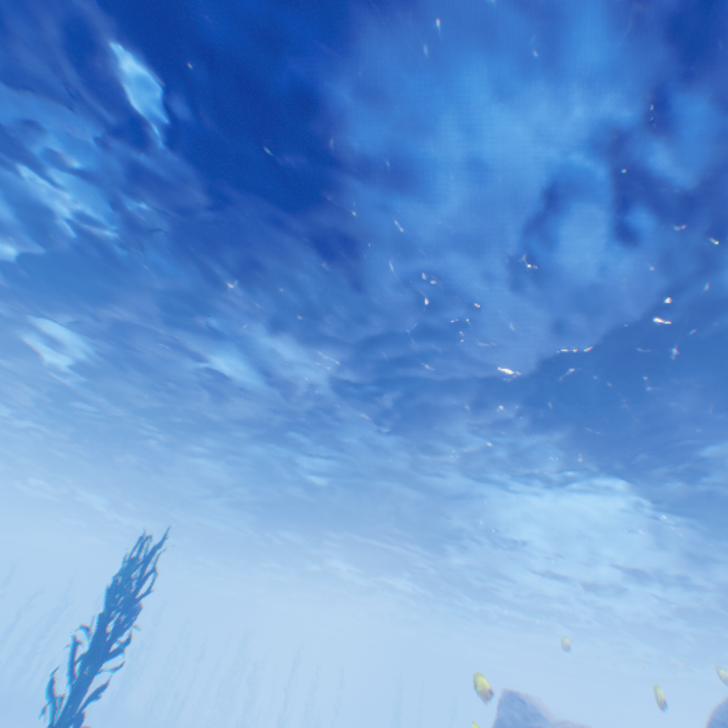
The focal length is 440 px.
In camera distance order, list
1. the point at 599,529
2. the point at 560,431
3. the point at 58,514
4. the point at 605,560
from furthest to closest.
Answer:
the point at 58,514, the point at 605,560, the point at 599,529, the point at 560,431

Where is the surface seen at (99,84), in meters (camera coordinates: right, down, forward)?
(-4.36, -4.65, 7.24)

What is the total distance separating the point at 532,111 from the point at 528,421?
8515 millimetres

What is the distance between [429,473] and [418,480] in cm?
95

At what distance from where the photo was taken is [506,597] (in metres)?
29.8

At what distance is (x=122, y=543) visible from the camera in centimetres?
5048

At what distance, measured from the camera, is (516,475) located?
15074mm

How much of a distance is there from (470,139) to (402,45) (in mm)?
1598

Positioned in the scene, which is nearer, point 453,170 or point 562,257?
point 453,170

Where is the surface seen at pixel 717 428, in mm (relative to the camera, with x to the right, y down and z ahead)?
(8734, 1569, 10433)

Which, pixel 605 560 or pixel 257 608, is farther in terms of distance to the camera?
pixel 257 608

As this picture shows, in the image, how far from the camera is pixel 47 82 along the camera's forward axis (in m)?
7.47

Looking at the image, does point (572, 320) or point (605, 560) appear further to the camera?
point (605, 560)

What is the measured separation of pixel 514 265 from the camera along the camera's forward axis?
8.05 metres

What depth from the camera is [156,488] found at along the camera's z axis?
2795 cm

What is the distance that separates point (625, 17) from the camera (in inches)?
188

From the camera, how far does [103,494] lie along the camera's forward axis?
32657mm

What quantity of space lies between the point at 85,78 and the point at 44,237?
16.7 ft

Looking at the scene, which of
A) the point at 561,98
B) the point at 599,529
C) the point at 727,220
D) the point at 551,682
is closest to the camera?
the point at 561,98

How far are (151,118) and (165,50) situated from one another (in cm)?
130

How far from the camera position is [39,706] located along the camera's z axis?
3513 cm

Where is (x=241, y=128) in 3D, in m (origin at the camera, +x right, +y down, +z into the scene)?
(-2.02, -3.96, 7.21)

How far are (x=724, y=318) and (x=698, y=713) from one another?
3013 inches
